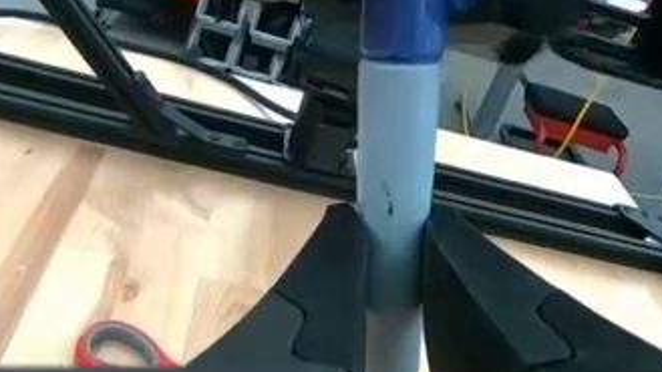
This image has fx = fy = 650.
| the pale grey barrel at [395, 139] depth from viewpoint | 9.6 cm |
| point [254, 280] distance to camera | 45.6 cm |
| estimated depth of point [461, 181] | 61.8 cm |
